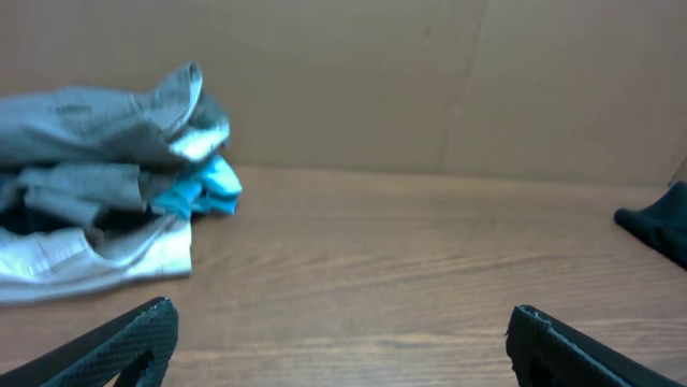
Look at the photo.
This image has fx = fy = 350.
**Work out which of the spot at (61,68) and the spot at (115,134) is closer to the camera.**
the spot at (115,134)

**Depth to the spot at (536,138), please.**
~73.4 centimetres

**what is distance between the spot at (617,49) and the spot at (536,138)**
~21.4 centimetres

